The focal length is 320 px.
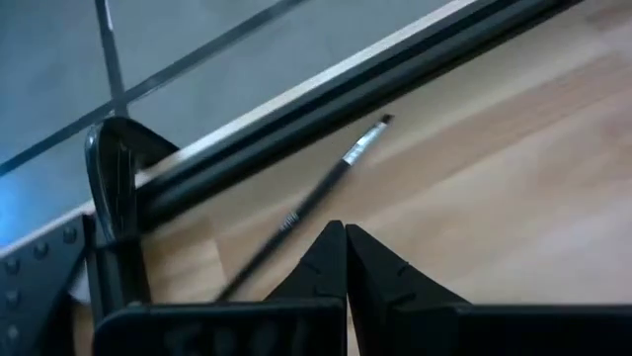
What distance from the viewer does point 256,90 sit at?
1.256m

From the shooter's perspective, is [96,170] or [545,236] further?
[96,170]

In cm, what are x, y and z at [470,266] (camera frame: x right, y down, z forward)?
(6.8, 3.8, 14.3)

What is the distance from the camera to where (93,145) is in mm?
171

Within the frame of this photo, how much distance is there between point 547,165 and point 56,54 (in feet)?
7.397

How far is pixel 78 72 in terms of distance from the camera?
159.4 centimetres

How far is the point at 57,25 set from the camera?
1.775 meters

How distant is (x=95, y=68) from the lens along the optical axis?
5.136 feet

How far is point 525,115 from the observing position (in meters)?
0.156

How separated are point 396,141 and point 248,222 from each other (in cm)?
9.3

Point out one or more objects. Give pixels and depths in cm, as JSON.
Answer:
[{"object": "black rail", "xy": [326, 103], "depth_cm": 17.5}]

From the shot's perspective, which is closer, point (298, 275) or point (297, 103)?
point (298, 275)

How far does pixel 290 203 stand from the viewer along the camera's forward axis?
176 mm

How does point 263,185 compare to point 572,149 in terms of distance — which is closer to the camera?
point 572,149

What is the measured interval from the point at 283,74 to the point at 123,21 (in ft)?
3.394

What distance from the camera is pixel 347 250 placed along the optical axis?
85 millimetres

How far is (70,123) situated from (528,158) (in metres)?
1.866

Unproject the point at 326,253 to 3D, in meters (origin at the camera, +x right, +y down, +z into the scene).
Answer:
(0.002, 0.018, 0.080)
